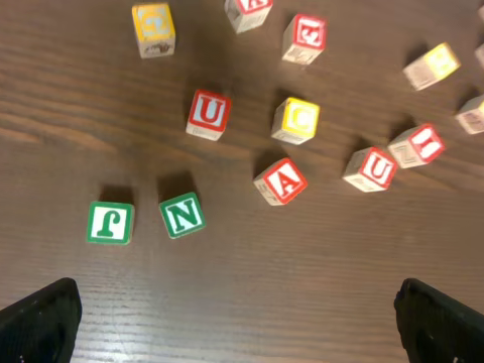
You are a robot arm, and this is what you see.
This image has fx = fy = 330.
Would swinging the camera left bring the cube located at x=155, y=41 closer to the middle of the image?
yes
If a marble started at the cube located at x=155, y=41 and rolled straight toward the left edge of the photo, would it cross the photo's centre line?
no
